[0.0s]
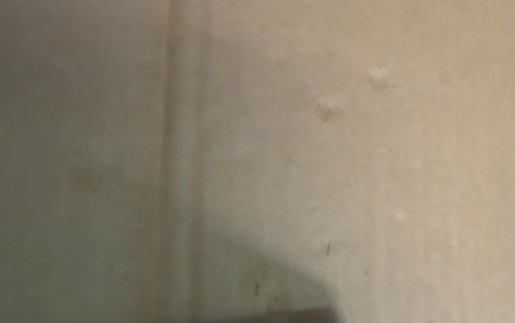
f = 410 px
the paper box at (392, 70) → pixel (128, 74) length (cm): 6
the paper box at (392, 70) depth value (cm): 10
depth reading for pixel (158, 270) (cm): 9
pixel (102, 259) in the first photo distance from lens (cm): 9
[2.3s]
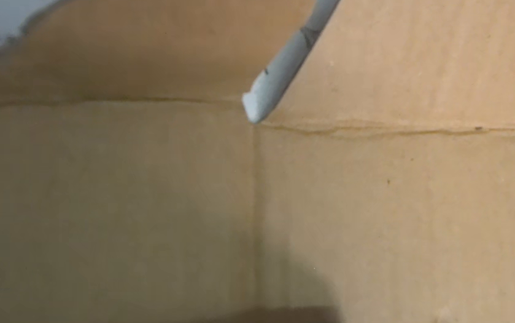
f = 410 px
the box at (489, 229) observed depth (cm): 12
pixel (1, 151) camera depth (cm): 8
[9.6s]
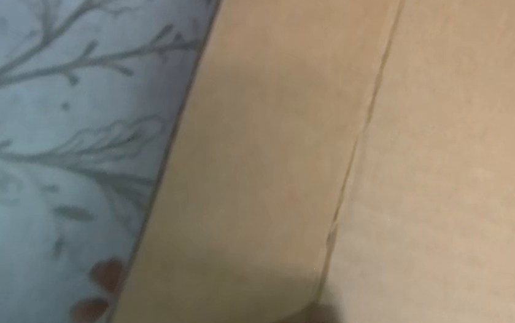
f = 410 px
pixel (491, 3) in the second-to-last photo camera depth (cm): 11
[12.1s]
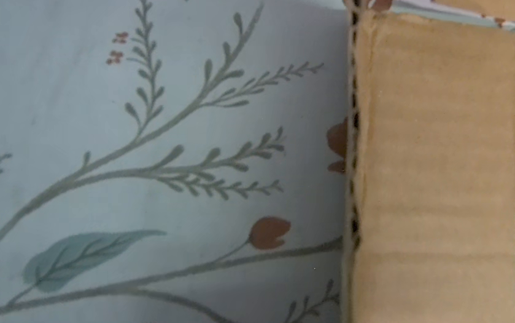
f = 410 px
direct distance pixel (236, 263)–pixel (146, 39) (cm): 6
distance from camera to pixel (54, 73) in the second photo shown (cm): 9
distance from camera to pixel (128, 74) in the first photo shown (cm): 9
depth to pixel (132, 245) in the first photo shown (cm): 9
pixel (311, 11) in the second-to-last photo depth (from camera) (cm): 9
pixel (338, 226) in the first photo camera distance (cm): 10
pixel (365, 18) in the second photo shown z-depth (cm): 10
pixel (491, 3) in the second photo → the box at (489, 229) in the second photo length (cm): 6
